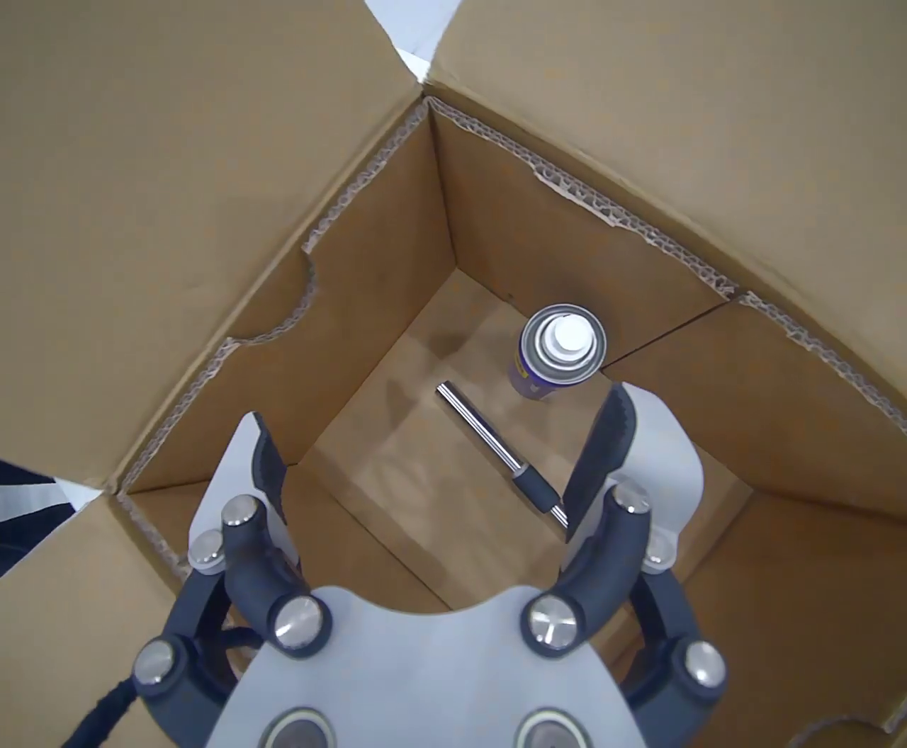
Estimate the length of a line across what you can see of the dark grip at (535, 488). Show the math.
True size ~ 3.4 cm
Opposite edges: (521, 472), (552, 507)
Size in pixels = sqrt((552 - 521)**2 + (507 - 472)**2) = 47 px
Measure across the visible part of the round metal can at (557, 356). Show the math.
True size ~ 4.3 cm
Opposite edges: (539, 311), (570, 386)
Size in pixels = sqrt((570 - 539)**2 + (386 - 311)**2) = 81 px
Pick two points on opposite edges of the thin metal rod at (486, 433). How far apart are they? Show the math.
True size ~ 9.0 cm
Opposite edges: (440, 383), (520, 470)
Size in pixels = sqrt((520 - 440)**2 + (470 - 383)**2) = 118 px
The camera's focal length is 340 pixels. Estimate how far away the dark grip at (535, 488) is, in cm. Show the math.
Distance from the camera = focal length * true size / size in pixels = 340 * 3.4 / 47 = 24.6 cm
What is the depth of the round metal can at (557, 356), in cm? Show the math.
Distance from the camera = focal length * true size / size in pixels = 340 * 4.3 / 81 = 18.0 cm
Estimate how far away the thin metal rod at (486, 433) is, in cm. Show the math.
Distance from the camera = focal length * true size / size in pixels = 340 * 9.0 / 118 = 25.9 cm
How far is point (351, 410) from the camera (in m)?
0.29
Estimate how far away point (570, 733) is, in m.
0.05
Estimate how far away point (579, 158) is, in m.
0.12
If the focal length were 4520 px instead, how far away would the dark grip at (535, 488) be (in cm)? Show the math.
Distance from the camera = focal length * true size / size in pixels = 4520 * 3.4 / 47 = 327.0 cm
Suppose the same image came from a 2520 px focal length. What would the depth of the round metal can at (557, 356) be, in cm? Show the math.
Distance from the camera = focal length * true size / size in pixels = 2520 * 4.3 / 81 = 133.8 cm
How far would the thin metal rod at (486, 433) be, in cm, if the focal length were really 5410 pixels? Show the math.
Distance from the camera = focal length * true size / size in pixels = 5410 * 9.0 / 118 = 412.6 cm
